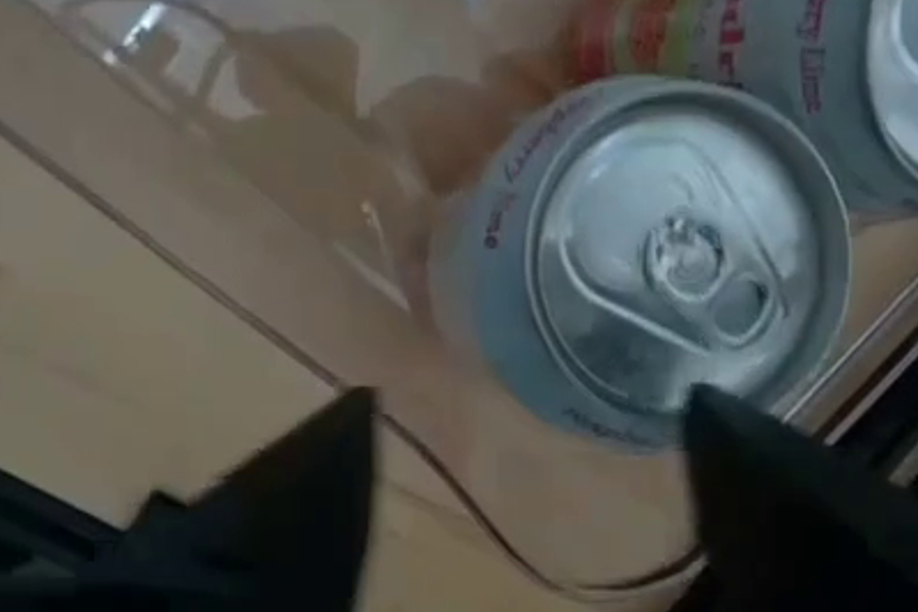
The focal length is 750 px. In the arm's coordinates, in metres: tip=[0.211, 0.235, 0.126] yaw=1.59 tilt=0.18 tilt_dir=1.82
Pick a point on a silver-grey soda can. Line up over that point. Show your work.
Silver-grey soda can: pixel (640, 245)
Going straight down, the gripper lands at: (509, 383)
Error right in the image ≈ 0.019 m
Error up in the image ≈ 0.022 m
Image right, in the arm's axes = (cos(yaw), sin(yaw)) = (cos(1.59), sin(1.59)) = (-0.019, 1.000)
Image up, in the arm's axes = (-sin(yaw), cos(yaw)) = (-1.000, -0.019)
Move = error right * image right + error up * image up = 0.019 * (-0.019, 1.000) + 0.022 * (-1.000, -0.019) = (-0.022, 0.019) m
New position = tip + move = (0.211, 0.235) + (-0.022, 0.019) = (0.189, 0.254) m
Length of the move = sqrt((-0.022)^2 + 0.019^2) = 0.029 m
Lined up already (within 0.02 m)? 0.029 >= 0.02, so no
